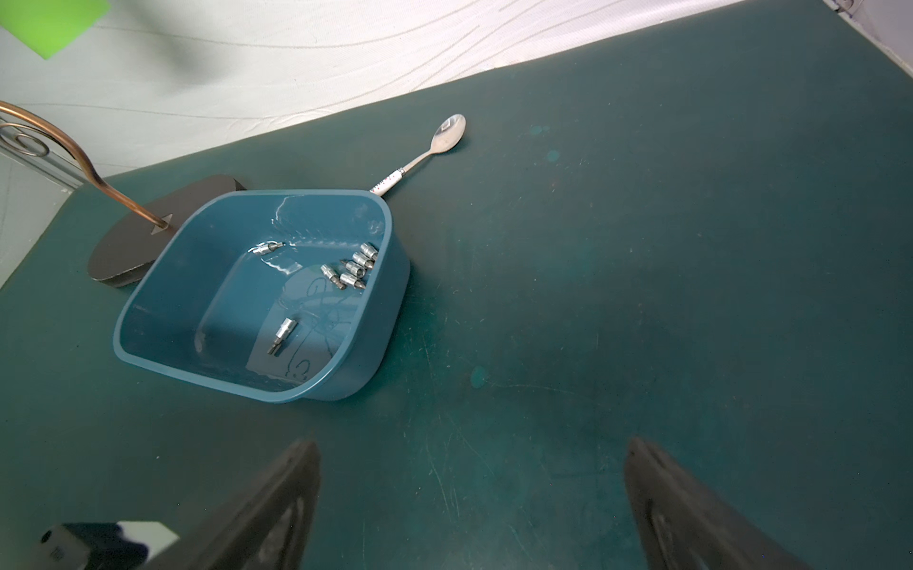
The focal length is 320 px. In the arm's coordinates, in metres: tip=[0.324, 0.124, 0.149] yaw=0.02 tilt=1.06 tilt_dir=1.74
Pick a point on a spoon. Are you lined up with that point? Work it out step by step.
Spoon: pixel (451, 129)
Where the gripper would land if lowered vertically: (516, 485)
Offset right in the image ~ -0.044 m
Offset up in the image ~ 0.338 m
Image right, in the arm's axes = (cos(yaw), sin(yaw)) = (cos(0.02), sin(0.02)) = (1.000, 0.020)
Image up, in the arm's axes = (-sin(yaw), cos(yaw)) = (-0.020, 1.000)
Move = offset right * image right + offset up * image up = -0.044 * (1.000, 0.020) + 0.338 * (-0.020, 1.000) = (-0.051, 0.337) m
Goal = tip + move = (0.324, 0.124) + (-0.051, 0.337) = (0.273, 0.461) m
Length of the move = sqrt((-0.051)**2 + 0.337**2) = 0.341 m
Lined up (within 0.02 m)? 0.341 >= 0.02, so no
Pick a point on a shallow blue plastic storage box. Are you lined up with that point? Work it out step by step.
Shallow blue plastic storage box: pixel (210, 303)
Where the gripper would land if lowered vertically: (516, 485)
Offset right in the image ~ -0.308 m
Offset up in the image ~ 0.154 m
Image right, in the arm's axes = (cos(yaw), sin(yaw)) = (cos(0.02), sin(0.02)) = (1.000, 0.020)
Image up, in the arm's axes = (-sin(yaw), cos(yaw)) = (-0.020, 1.000)
Move = offset right * image right + offset up * image up = -0.308 * (1.000, 0.020) + 0.154 * (-0.020, 1.000) = (-0.311, 0.148) m
Goal = tip + move = (0.324, 0.124) + (-0.311, 0.148) = (0.013, 0.272) m
Length of the move = sqrt((-0.311)**2 + 0.148**2) = 0.344 m
Lined up (within 0.02 m)? 0.344 >= 0.02, so no
